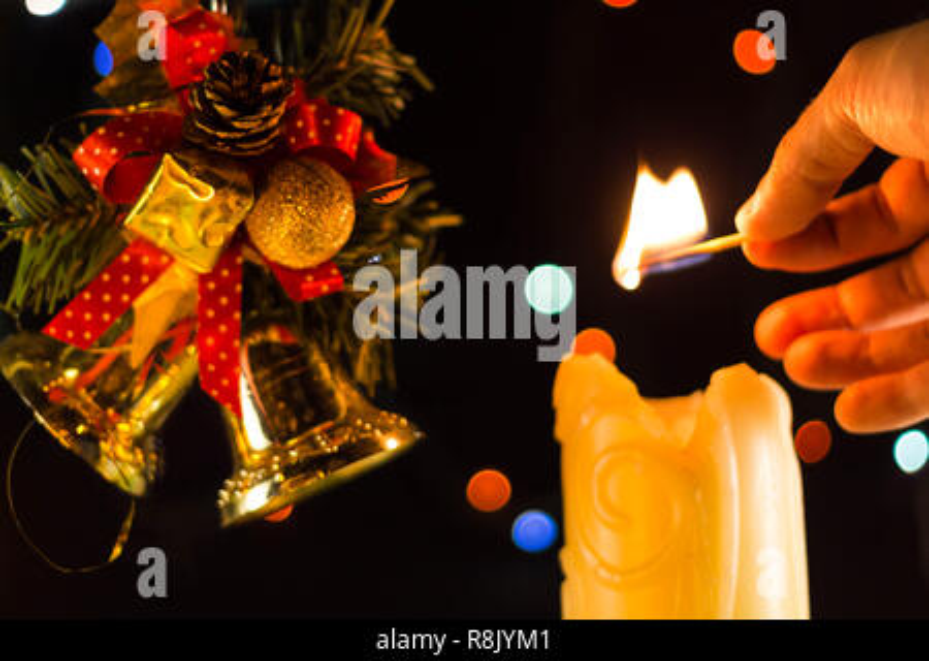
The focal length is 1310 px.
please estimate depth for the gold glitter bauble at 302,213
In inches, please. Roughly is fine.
15
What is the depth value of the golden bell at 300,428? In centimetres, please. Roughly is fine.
41
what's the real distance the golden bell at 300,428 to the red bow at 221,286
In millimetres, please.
51
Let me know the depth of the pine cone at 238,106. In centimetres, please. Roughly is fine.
38
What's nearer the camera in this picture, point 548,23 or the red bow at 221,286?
red bow at 221,286
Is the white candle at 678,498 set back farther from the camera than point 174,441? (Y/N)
N
